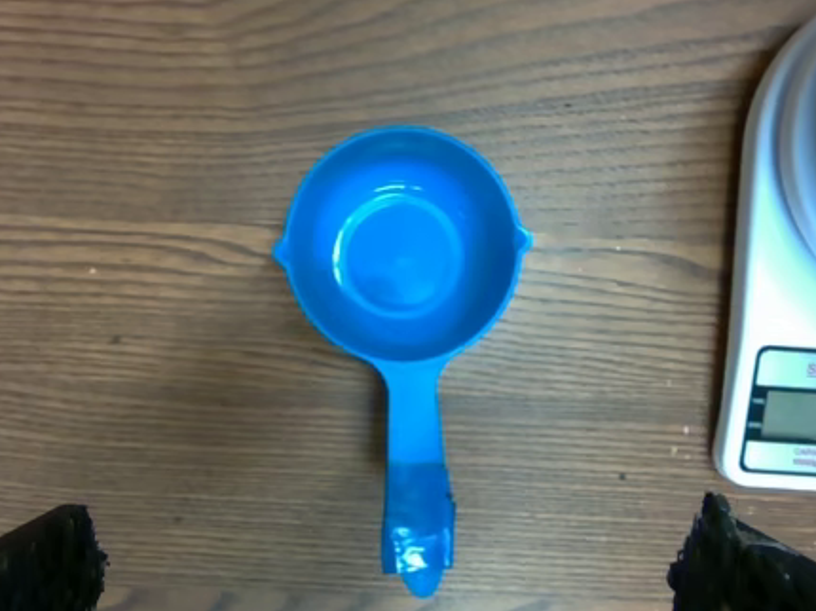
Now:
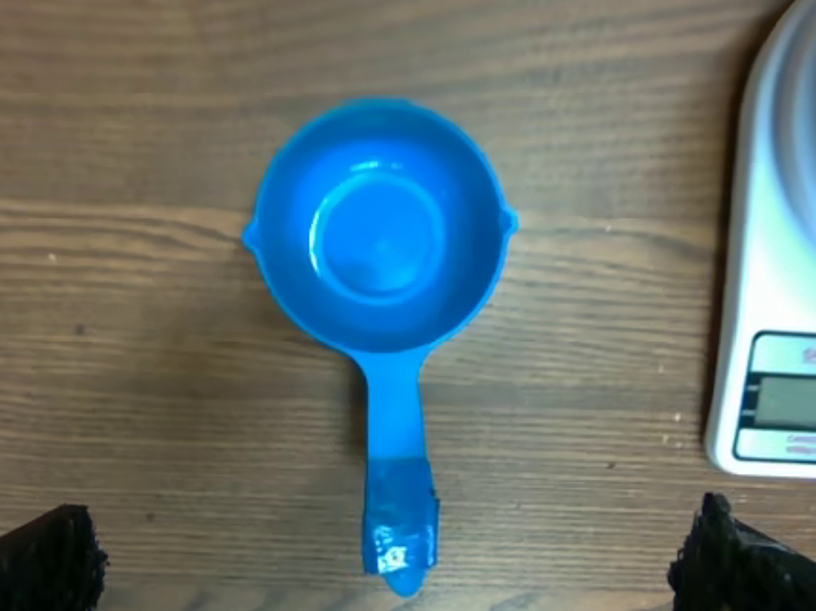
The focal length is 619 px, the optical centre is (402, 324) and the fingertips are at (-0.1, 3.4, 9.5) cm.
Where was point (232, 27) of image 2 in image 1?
[265, 59]
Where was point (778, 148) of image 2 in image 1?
[780, 174]
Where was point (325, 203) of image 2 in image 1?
[349, 222]
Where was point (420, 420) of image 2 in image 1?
[438, 427]
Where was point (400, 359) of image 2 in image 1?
[420, 369]
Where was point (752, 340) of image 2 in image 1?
[757, 355]
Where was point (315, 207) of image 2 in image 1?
[340, 226]
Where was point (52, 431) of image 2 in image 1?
[88, 436]
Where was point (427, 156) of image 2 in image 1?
[447, 179]
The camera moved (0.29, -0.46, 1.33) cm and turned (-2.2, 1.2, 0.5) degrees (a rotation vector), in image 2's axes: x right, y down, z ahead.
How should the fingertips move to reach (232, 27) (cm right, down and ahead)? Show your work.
Same point in image 1: (265, 59)
Lens distortion: small, but the shift is too small to rely on once the turn is undone
Estimated depth ≈ 25.2 cm
Right of the camera = (x − centre x) × depth / focal length = (232 − 402) × 25.2 / 619 = -6.9 cm
Down from the camera = (y − centre y) × depth / focal length = (27 − 324) × 25.2 / 619 = -12.1 cm
From the fingertips = (right, down, depth) − fingertips = (-6.9, -12.1, 25.2) − (-0.1, 3.4, 9.5) = (-6.8, -15.5, 15.7) cm
If I closed now, would that point be between the fingertips? no
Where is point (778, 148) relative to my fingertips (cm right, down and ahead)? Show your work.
Same point in image 1: (780, 174)
Lens distortion: small
Corrected for the turn = (780, 174) rotated by (2.2, -1.2, -0.5) degrees = (765, 147)
Disparity in x = 765 − 778 = -13 px
Pixels from centre = 765 − 402 = 363 px
Depth = (focal length × move right − pixels from centre × move ahead) / disparity = (619 × 0.29 − 363 × 1.33) / (-13) = (179.51 − 482.79) / (-13) = -303.28 / (-13) = 23.3 cm
Right of the camera ≈ 14.4 cm
Down from the camera ≈ -6.7 cm
From the fingertips = (right, down, depth) − fingertips = (14.4, -6.7, 23.3) − (-0.1, 3.4, 9.5) = (14.5, -10.1, 13.8) cm
If I closed now, would that point be between the fingertips? no
